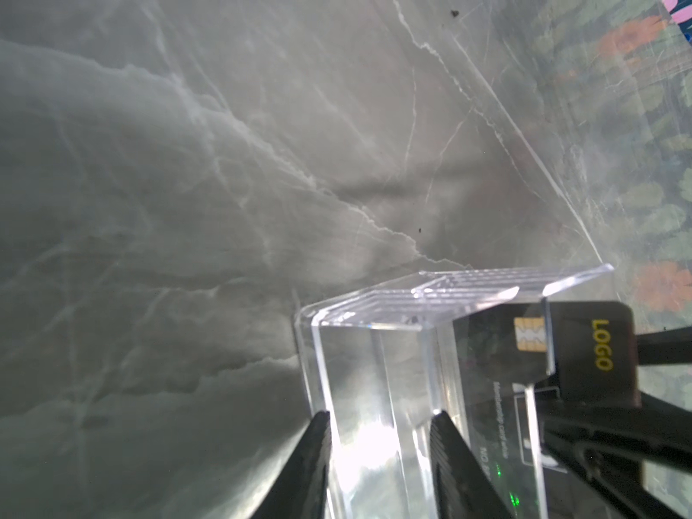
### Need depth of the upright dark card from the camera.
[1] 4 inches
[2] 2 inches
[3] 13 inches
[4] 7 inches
1

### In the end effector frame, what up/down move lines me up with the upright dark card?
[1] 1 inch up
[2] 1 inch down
1

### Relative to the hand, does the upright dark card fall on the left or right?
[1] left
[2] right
2

